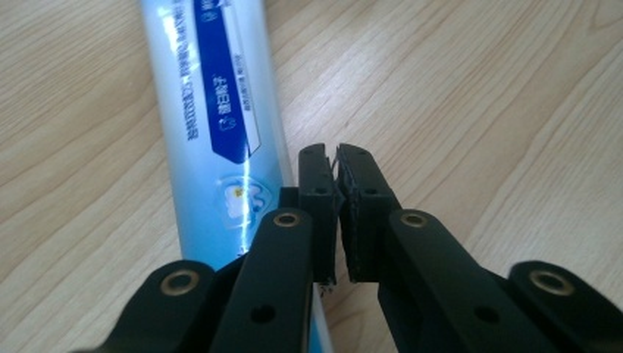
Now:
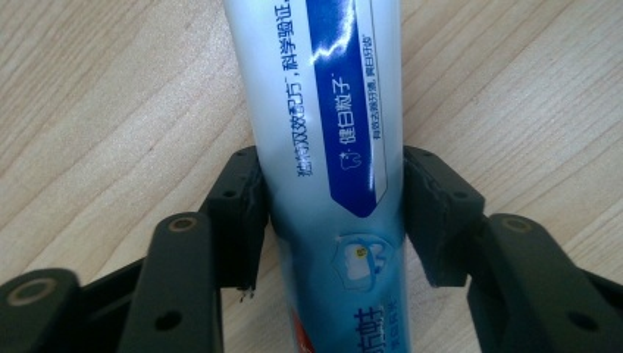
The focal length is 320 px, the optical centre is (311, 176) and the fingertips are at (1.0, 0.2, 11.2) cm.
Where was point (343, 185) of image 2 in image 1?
[223, 142]
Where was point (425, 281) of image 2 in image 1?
[347, 277]
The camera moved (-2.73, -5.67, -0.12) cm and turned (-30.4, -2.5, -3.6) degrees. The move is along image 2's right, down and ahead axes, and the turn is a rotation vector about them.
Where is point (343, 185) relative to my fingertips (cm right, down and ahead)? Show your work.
Same point in image 1: (223, 142)
Lens distortion: small
Corrected for the turn = (223, 142) rotated by (30.4, 2.5, 3.6) degrees = (228, -66)
Disparity in y = -66 − 185 = -251 px
Pixels from centre = -66 − 176 = -242 px
Depth = (focal length × move down − pixels from centre × move ahead) / disparity = (320 × (-5.67) − (-242) × (-0.12)) / (-251) = (-1814.4 − 29.04) / (-251) = -1843.44 / (-251) = 7.3 cm
Right of the camera = (x − centre x) × depth / focal length = (343 − 311) × 7.3 / 320 = 0.7 cm
Down from the camera = (y − centre y) × depth / focal length = (185 − 176) × 7.3 / 320 = 0.2 cm
From the fingertips = (right, down, depth) − fingertips = (0.7, 0.2, 7.3) − (1.0, 0.2, 11.2) = (-0.3, 0.0, -3.9) cm
Between the fingers? maybe
